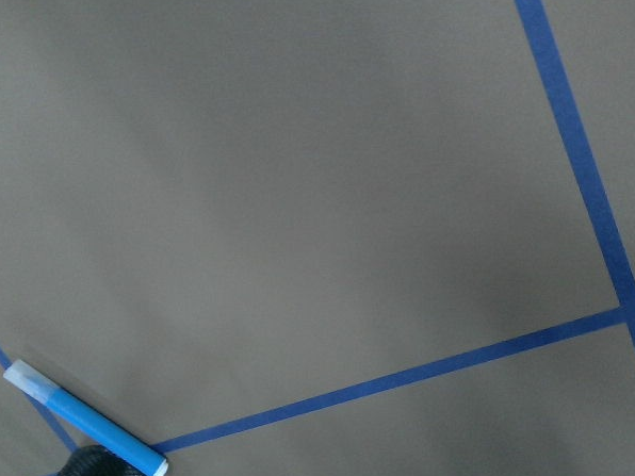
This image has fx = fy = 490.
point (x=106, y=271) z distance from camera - 0.311 m
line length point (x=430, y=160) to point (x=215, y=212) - 0.122 m
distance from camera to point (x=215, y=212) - 0.281 m
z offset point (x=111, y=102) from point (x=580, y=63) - 0.051 m
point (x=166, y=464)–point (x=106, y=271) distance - 0.154 m
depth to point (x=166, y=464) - 0.357 m
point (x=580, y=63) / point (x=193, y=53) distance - 0.184 m
